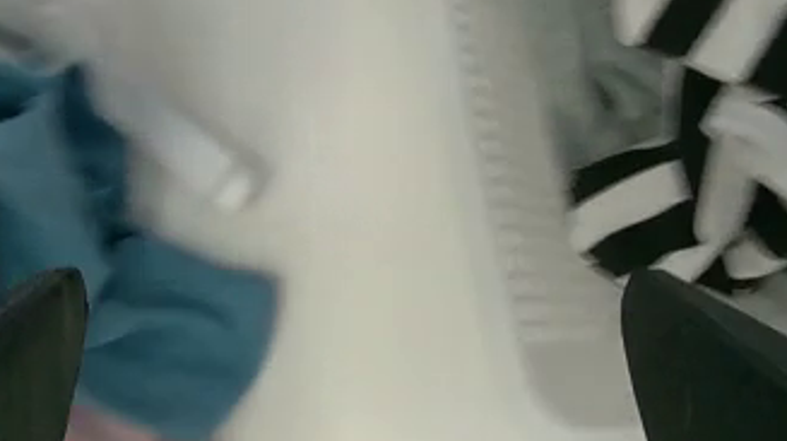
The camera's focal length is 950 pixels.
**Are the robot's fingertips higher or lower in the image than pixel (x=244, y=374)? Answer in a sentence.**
In the image, the robot's fingertips appear higher than pixel (x=244, y=374).

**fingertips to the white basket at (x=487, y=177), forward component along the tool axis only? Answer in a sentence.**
Along the tool axis, the white basket at (x=487, y=177) sits beyond the tool tip by 7.3 in.

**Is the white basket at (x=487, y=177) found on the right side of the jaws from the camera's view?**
yes

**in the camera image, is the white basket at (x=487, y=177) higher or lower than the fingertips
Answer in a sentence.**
In the camera image, the white basket at (x=487, y=177) appears higher than the fingertips.

